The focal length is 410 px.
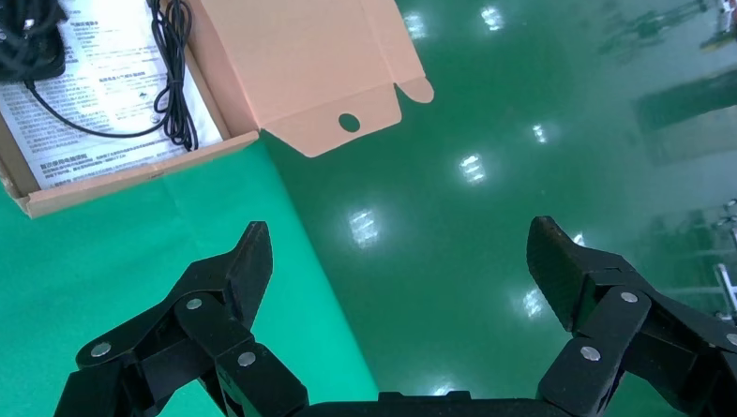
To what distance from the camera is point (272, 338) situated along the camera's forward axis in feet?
1.302

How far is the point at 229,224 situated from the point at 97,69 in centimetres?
16.9

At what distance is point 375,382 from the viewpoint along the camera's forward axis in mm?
459

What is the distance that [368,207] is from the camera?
50.8cm

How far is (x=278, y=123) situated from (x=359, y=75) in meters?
0.109

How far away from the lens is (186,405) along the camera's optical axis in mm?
339

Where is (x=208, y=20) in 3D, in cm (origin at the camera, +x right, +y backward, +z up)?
(-13.4, -34.3, 15.8)

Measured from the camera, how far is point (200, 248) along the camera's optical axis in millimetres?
373

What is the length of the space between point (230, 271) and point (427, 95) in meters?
0.406

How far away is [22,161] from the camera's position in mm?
303

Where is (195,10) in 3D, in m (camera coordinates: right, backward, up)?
(-0.148, -0.350, 0.170)

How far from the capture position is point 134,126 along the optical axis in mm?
351

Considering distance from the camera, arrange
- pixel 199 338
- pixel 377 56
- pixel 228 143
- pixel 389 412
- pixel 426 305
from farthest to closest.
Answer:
pixel 426 305
pixel 377 56
pixel 228 143
pixel 199 338
pixel 389 412

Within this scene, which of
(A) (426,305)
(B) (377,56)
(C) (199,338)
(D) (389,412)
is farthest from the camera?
(A) (426,305)

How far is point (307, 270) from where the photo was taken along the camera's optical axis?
1.430ft

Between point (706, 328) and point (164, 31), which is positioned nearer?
point (706, 328)

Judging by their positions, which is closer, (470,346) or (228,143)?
(228,143)

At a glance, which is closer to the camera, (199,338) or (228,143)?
(199,338)

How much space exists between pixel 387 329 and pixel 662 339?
0.414 m

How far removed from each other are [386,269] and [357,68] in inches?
9.35

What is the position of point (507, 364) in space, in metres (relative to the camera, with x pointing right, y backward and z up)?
(0.211, -0.614, -0.237)

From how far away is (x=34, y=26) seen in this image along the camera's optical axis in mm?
301

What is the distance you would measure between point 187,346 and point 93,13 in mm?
367
